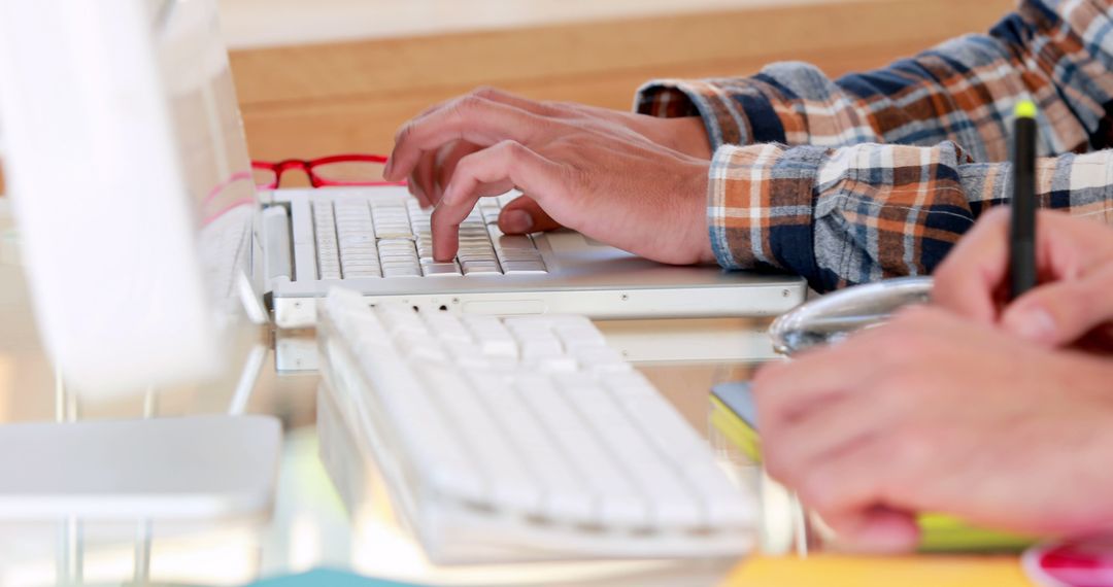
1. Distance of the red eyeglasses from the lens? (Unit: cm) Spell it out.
one hundred fifty-two centimetres
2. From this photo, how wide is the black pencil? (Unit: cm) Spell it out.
one centimetre
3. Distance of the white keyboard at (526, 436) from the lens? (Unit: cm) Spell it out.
eighty-two centimetres
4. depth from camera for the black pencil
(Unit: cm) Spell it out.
eighty-nine centimetres
